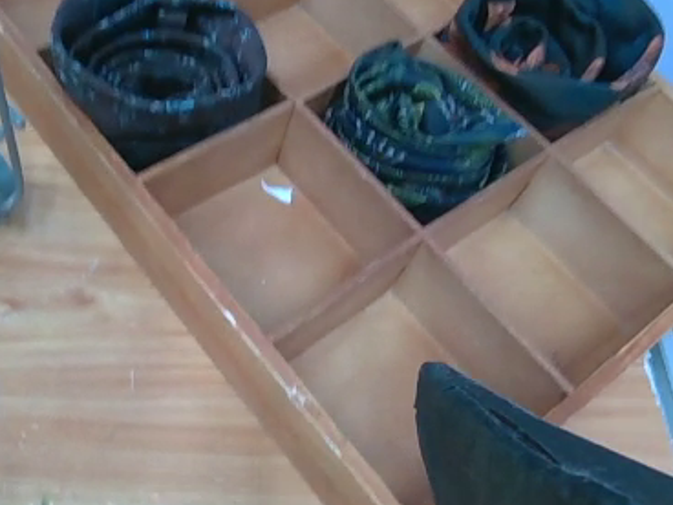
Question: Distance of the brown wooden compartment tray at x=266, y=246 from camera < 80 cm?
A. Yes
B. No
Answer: A. Yes

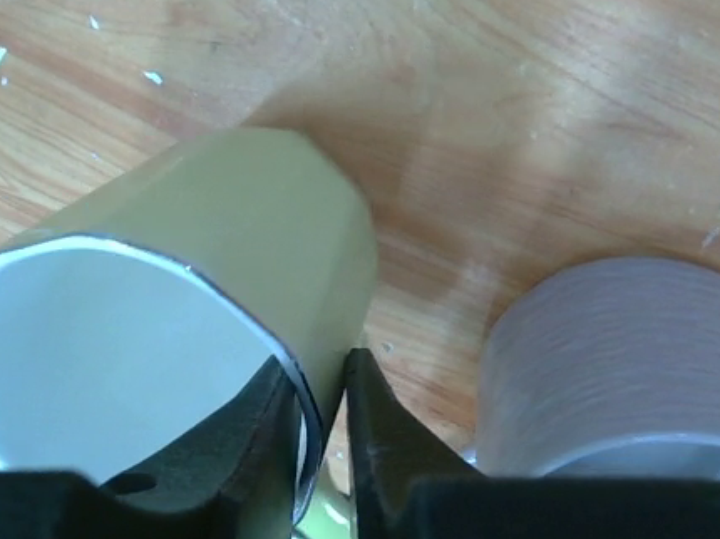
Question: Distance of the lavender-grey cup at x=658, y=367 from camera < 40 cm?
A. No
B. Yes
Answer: B. Yes

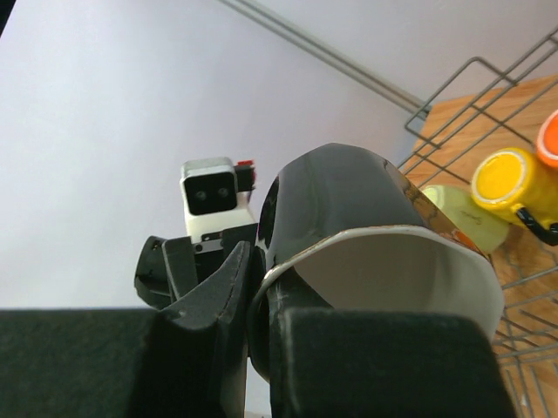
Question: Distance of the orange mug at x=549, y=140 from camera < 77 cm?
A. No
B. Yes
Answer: B. Yes

